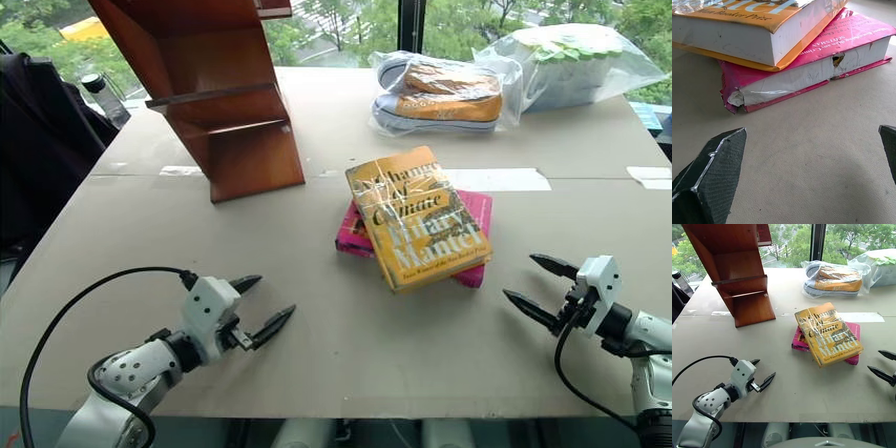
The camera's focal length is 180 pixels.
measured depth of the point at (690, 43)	15.5 cm
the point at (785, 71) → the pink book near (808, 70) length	2.0 cm
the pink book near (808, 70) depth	14.5 cm
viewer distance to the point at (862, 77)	16.0 cm
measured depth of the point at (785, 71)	13.6 cm
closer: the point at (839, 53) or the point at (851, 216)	the point at (851, 216)
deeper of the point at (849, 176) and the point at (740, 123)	the point at (740, 123)
